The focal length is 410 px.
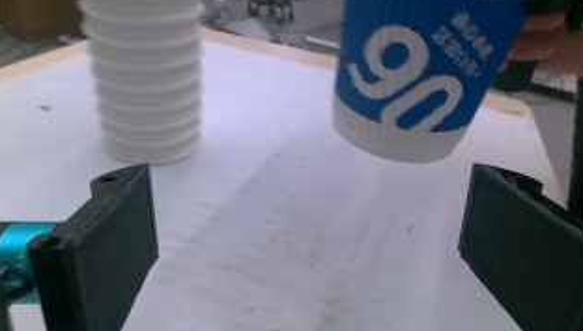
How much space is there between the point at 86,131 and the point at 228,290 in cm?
20.0

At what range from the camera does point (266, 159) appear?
0.33 metres

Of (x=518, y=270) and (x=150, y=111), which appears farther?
(x=150, y=111)

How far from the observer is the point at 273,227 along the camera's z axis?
0.26 m

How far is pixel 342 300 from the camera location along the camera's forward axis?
21.6cm

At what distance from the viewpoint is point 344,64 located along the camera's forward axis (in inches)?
6.44

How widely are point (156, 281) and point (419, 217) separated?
180 mm

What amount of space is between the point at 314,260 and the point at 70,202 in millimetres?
160

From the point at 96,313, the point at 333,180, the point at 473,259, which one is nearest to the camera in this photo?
the point at 96,313

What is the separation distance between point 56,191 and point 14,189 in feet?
0.09

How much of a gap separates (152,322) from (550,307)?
0.17 meters

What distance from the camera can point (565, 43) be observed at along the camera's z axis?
0.24 meters

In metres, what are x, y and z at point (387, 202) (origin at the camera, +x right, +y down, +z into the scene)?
(0.069, 0.027, 0.298)

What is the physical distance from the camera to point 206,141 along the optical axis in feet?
1.11

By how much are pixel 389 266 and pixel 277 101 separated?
0.23m

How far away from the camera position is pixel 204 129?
1.158ft

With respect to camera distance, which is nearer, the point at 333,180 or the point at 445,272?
the point at 445,272

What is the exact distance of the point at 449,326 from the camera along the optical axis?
0.21 metres

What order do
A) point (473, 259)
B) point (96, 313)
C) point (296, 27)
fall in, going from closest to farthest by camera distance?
point (96, 313) < point (473, 259) < point (296, 27)

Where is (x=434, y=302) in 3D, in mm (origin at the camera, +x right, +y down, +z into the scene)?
(79, 75, 224)

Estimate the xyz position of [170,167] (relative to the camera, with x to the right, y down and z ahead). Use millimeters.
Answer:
(-90, 2, 299)

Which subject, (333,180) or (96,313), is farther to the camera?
(333,180)

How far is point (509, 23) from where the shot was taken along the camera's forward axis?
141 millimetres
